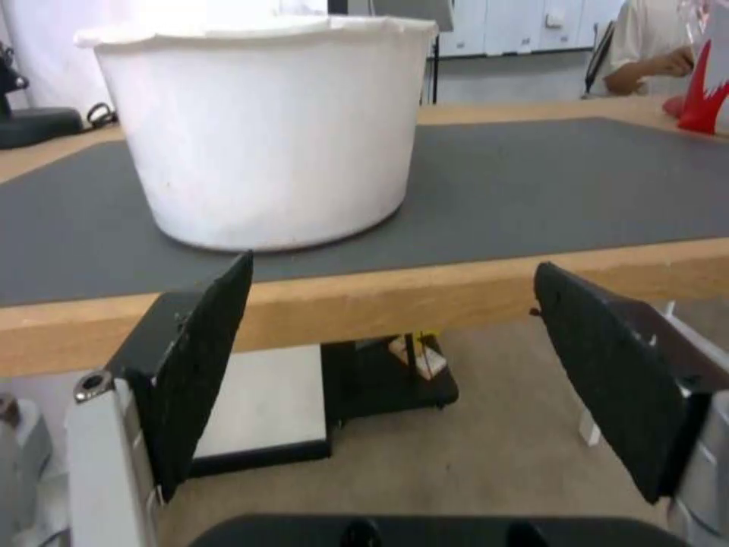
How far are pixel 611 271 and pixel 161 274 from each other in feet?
0.90

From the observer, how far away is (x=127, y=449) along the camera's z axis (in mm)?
68

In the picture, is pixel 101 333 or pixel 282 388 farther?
pixel 282 388

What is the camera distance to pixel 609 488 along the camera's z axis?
3.416 ft

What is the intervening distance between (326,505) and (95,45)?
38.91 inches

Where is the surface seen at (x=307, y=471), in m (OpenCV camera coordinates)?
(-0.164, 0.432, 1.085)

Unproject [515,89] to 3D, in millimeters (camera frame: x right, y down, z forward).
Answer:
(1246, -1144, 3002)

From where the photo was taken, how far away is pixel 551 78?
3.02 m

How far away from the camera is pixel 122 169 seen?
1.325 ft

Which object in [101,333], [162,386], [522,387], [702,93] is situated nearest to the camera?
[162,386]

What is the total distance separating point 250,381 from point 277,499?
25.7cm

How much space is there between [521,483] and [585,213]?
0.95m

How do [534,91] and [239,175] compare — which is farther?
[534,91]

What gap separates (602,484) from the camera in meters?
1.05

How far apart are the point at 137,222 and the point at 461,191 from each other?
26.6cm

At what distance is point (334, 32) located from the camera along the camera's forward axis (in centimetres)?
18.5

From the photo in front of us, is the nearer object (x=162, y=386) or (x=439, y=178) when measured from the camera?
(x=162, y=386)

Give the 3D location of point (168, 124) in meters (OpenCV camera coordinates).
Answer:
(-0.106, -0.062, 0.199)

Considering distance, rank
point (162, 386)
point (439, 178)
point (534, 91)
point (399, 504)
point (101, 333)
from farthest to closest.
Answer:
point (534, 91)
point (399, 504)
point (439, 178)
point (101, 333)
point (162, 386)

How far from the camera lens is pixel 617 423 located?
8.8 centimetres

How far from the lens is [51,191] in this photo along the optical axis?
0.35 meters

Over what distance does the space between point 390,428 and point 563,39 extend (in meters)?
2.75

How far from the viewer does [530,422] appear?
1224 millimetres
